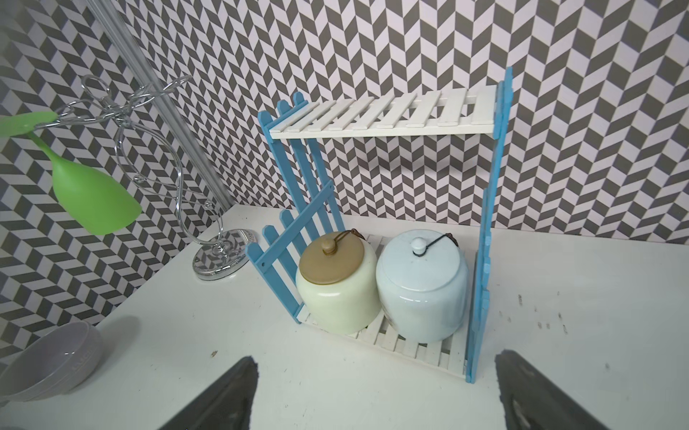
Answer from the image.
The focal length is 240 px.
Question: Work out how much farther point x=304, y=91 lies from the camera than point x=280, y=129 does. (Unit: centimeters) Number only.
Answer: 15.6

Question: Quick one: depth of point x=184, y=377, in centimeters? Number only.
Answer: 38.7

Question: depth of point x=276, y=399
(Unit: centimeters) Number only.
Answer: 34.4

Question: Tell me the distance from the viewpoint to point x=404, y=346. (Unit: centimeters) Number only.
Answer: 35.8

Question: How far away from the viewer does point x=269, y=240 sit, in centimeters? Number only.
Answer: 36.7

